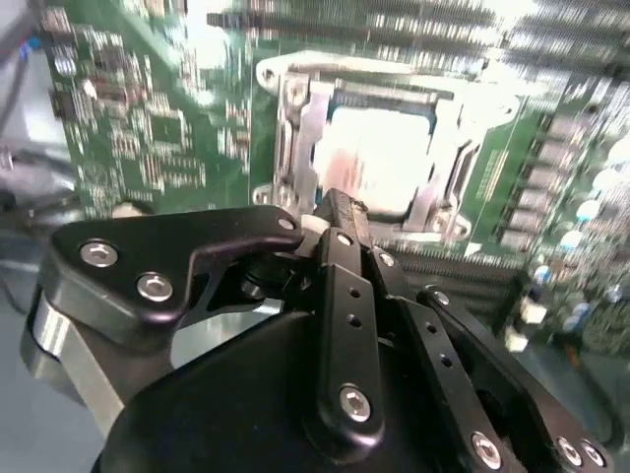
[request] Please tell me the depth of the point at [331, 75] as seen from the camera. I need it in centimeters.
[reply] 15.2
[request] distance from camera to the cpu at [379, 158], in centimeters?
[reply] 16.3
[request] The point at [510, 233] is how far from the camera, in centimeters?
[reply] 17.5
[request] Which object has the greater depth, the point at [468, 90] or the point at [97, 173]?
[reply] point at [97, 173]
[request] Which one is less deep in the scene, the point at [348, 291] or the green motherboard at [148, 128]?
[reply] point at [348, 291]
[request] i need the depth for the point at [150, 225]
I need it in centimeters.
[reply] 8.5
